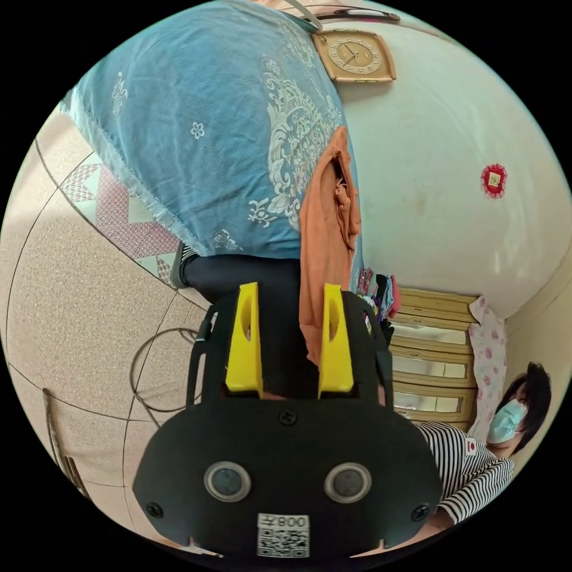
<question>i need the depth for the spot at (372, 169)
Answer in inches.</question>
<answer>Approximately 45.5 in.</answer>
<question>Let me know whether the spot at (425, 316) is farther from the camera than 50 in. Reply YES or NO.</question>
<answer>YES.</answer>
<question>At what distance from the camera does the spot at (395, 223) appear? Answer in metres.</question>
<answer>Approximately 1.544 m.</answer>
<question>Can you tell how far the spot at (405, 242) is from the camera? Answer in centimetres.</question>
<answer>Approximately 169.6 cm.</answer>
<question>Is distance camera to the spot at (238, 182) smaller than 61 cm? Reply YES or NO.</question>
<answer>YES.</answer>
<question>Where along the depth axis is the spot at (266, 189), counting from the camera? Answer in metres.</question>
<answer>Approximately 0.289 m.</answer>
